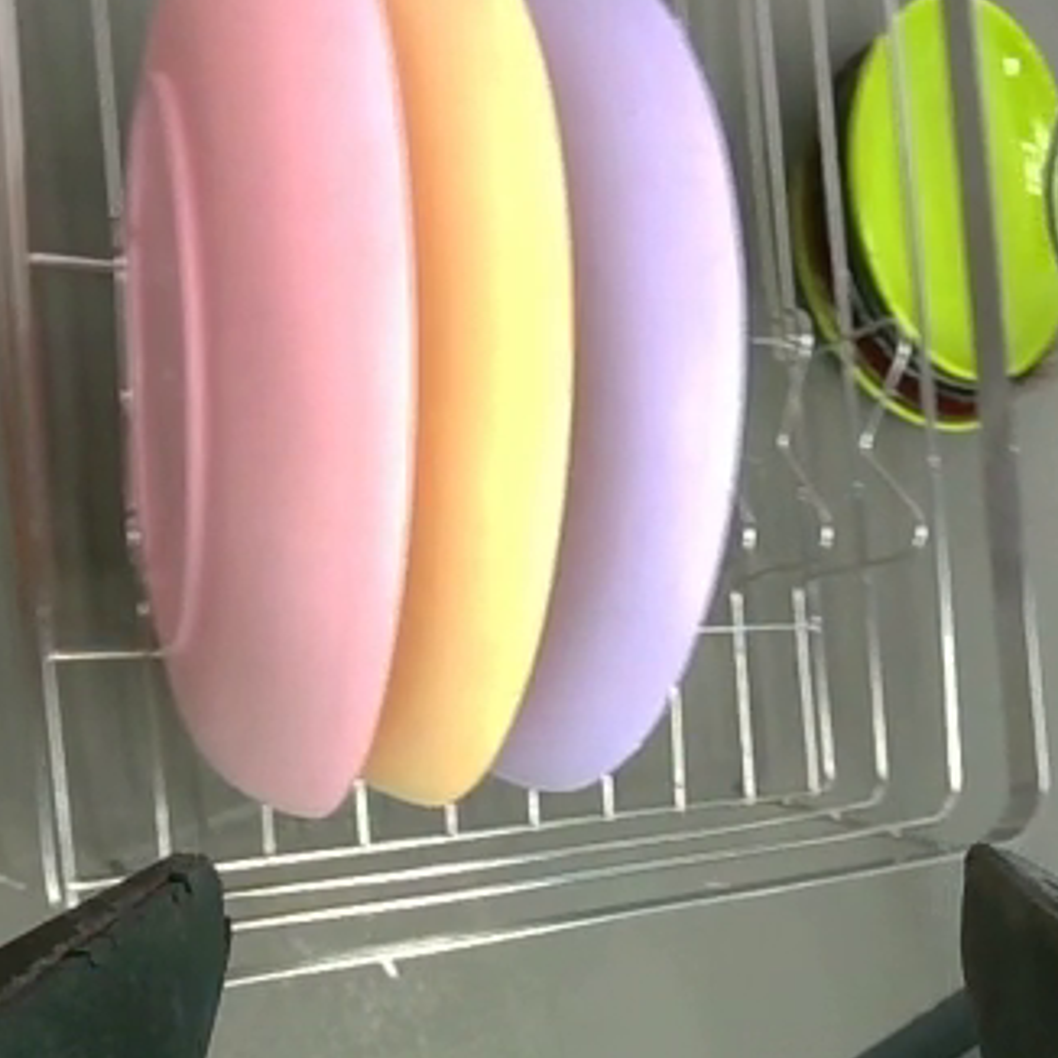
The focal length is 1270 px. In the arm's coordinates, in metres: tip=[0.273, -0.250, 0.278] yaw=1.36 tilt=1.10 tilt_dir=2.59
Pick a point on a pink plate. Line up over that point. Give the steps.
Pink plate: pixel (270, 180)
Going straight down, the gripper lands at: (110, 878)
Error right in the picture: about -0.022 m, ignoring height (the point only appears right of the landing spot because of the viewpoint)
Error up in the picture: about 0.111 m
Picture right, in the arm's axes = (cos(yaw), sin(yaw)) = (cos(1.36), sin(1.36)) = (0.209, 0.978)
Picture up, in the arm's axes = (-sin(yaw), cos(yaw)) = (-0.978, 0.209)
Move = error right * picture right + error up * picture up = -0.022 * (0.209, 0.978) + 0.111 * (-0.978, 0.209) = (-0.113, 0.002) m
New position = tip + move = (0.273, -0.250) + (-0.113, 0.002) = (0.160, -0.248) m
Length of the move = sqrt((-0.113)^2 + 0.002^2) = 0.113 m
Lined up before the move (within 0.02 m)? 0.113 >= 0.02, so no
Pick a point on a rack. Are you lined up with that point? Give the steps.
Rack: pixel (855, 731)
Going straight down, the gripper lands at: (110, 878)
Error right in the picture: about 0.294 m
Error up in the picture: about 0.060 m
Picture right, in the arm's axes = (cos(yaw), sin(yaw)) = (cos(1.36), sin(1.36)) = (0.209, 0.978)
Picture up, in the arm's axes = (-sin(yaw), cos(yaw)) = (-0.978, 0.209)
Move = error right * picture right + error up * picture up = 0.294 * (0.209, 0.978) + 0.060 * (-0.978, 0.209) = (0.003, 0.300) m
New position = tip + move = (0.273, -0.250) + (0.003, 0.300) = (0.276, 0.050) m
Length of the move = sqrt(0.003^2 + 0.300^2) = 0.300 m
Lined up (within 0.02 m)? 0.300 >= 0.02, so no
